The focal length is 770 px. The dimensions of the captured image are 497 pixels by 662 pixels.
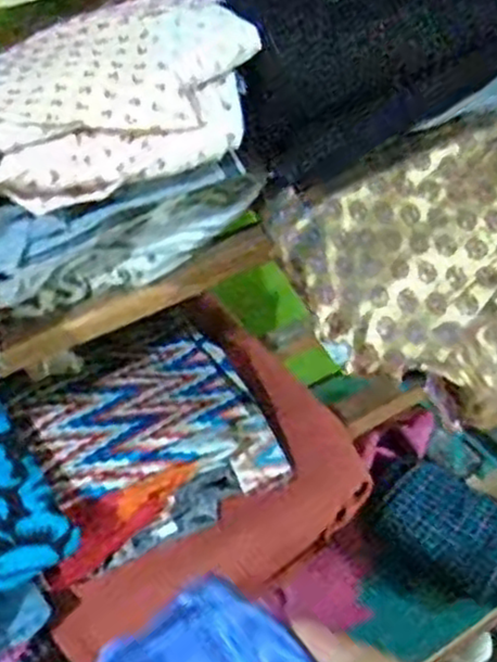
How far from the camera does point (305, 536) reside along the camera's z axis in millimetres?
690

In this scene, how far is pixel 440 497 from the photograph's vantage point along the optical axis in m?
0.931

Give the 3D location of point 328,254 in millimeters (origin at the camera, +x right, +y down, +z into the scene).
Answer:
(59, -56, 554)

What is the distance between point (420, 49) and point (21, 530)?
1.451ft

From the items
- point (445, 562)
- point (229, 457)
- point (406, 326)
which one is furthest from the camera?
point (445, 562)

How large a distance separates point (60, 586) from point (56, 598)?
0.104 ft

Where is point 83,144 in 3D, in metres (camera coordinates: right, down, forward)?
(-0.093, -0.107, 0.450)

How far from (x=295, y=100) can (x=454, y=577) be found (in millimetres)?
589

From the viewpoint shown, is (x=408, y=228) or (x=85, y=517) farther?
(x=85, y=517)

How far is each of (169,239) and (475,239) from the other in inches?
9.04

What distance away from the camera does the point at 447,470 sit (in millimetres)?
958

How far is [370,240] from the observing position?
54.9 centimetres

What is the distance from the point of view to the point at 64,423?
0.630 meters

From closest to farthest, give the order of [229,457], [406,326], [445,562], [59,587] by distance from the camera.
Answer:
[406,326], [59,587], [229,457], [445,562]

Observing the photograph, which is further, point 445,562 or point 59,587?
point 445,562

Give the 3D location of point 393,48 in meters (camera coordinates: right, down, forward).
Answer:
(0.109, -0.211, 0.565)

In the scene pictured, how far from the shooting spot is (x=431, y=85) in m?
0.563

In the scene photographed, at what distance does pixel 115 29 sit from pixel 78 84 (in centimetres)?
5.6

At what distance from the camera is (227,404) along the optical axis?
64.6 cm

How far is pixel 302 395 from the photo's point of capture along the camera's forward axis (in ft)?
2.473

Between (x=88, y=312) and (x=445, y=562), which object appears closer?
(x=88, y=312)

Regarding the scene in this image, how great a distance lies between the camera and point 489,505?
3.043ft

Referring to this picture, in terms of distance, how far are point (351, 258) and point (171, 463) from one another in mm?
219
